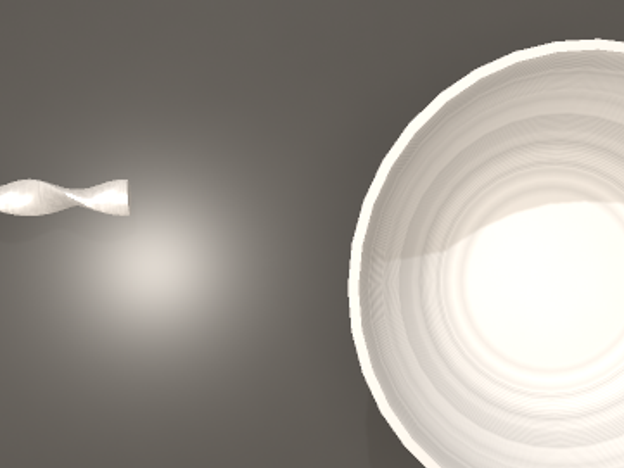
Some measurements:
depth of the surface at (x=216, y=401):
26.6 cm
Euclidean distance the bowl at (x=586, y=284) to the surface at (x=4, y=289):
19.7 cm
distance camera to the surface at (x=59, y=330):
26.6 cm
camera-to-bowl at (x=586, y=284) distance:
26.1 cm
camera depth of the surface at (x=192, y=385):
26.6 cm
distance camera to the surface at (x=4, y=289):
26.6 cm
